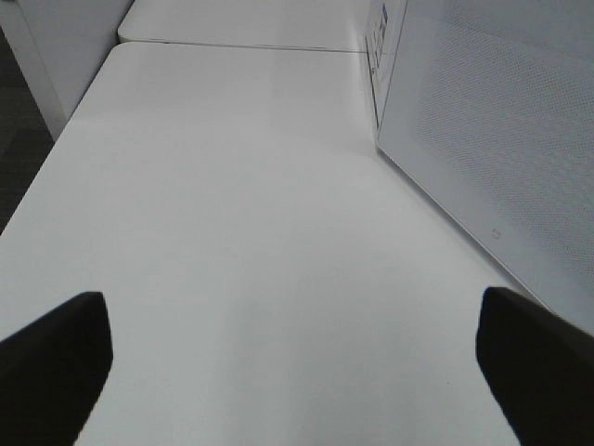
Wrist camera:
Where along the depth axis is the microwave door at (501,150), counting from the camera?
38.0 cm
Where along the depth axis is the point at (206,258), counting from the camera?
43.5 cm
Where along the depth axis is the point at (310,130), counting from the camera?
57.1 cm
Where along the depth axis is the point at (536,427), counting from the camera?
9.7 cm
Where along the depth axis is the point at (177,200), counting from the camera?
48.8 cm
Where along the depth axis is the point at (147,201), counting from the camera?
48.6 cm
